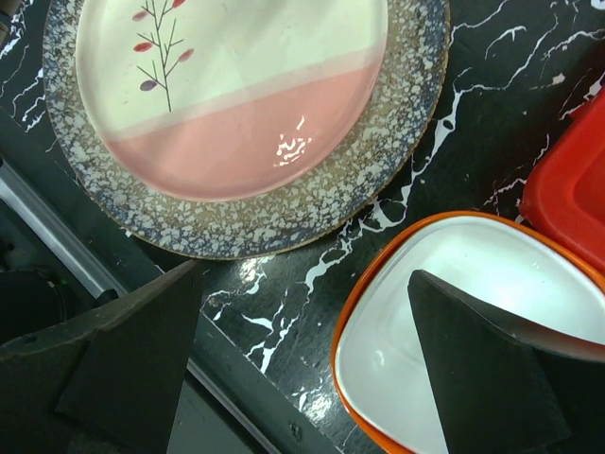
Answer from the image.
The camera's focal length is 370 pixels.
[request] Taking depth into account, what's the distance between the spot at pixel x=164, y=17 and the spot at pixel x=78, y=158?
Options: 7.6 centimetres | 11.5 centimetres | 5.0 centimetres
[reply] 11.5 centimetres
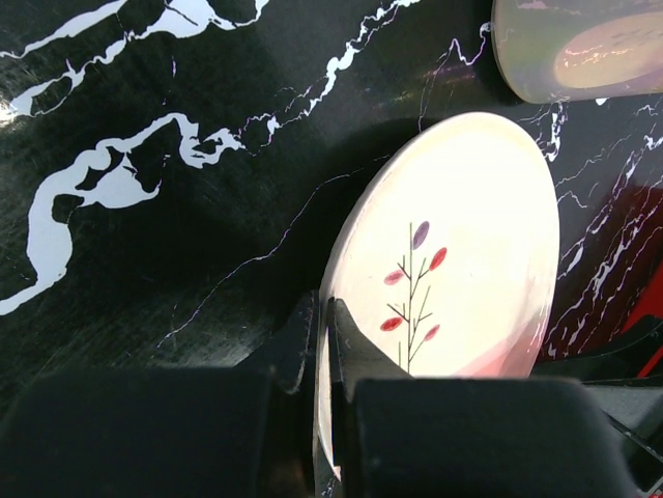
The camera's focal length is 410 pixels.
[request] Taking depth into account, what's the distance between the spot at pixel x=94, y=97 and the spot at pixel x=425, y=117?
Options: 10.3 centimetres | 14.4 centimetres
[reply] 14.4 centimetres
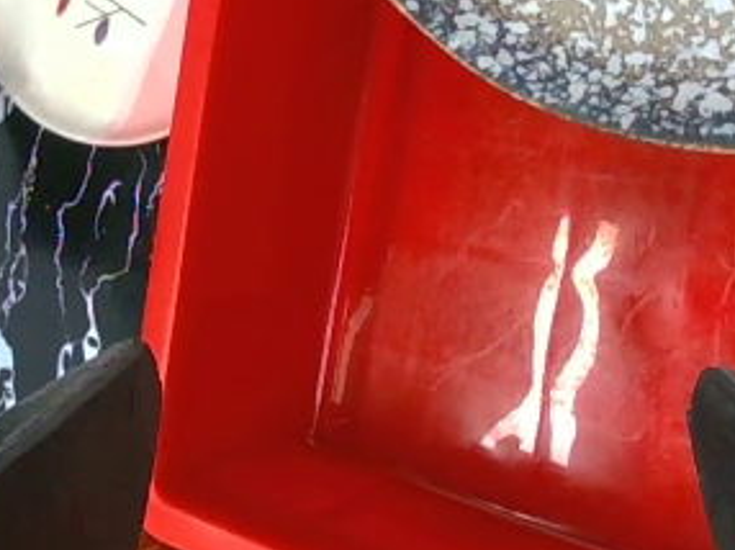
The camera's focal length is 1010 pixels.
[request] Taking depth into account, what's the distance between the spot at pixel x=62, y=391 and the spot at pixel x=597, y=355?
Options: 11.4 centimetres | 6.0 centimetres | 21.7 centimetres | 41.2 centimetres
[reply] 21.7 centimetres
